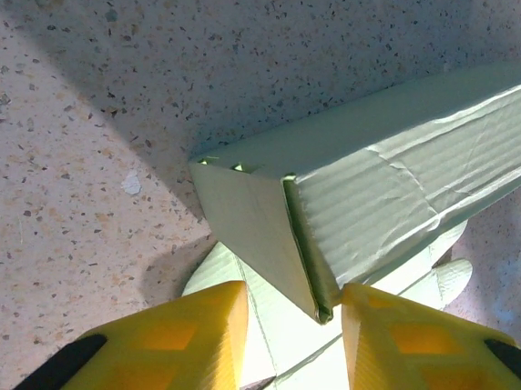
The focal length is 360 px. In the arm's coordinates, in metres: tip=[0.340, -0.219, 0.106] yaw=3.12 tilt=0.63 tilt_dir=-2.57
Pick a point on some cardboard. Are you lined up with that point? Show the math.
Cardboard: at (326, 199)
Going straight down, the gripper lands at: (194, 218)
Error right in the picture ~ 0.008 m
Error up in the picture ~ 0.027 m
Picture right, in the arm's axes = (cos(yaw), sin(yaw)) = (cos(3.12), sin(3.12)) = (-1.000, 0.022)
Picture up, in the arm's axes = (-sin(yaw), cos(yaw)) = (-0.022, -1.000)
Move = error right * picture right + error up * picture up = 0.008 * (-1.000, 0.022) + 0.027 * (-0.022, -1.000) = (-0.009, -0.027) m
Goal = tip + move = (0.340, -0.219) + (-0.009, -0.027) = (0.331, -0.246) m
Length of the move = sqrt((-0.009)**2 + (-0.027)**2) = 0.028 m
Lined up (within 0.02 m)? 0.028 >= 0.02, so no
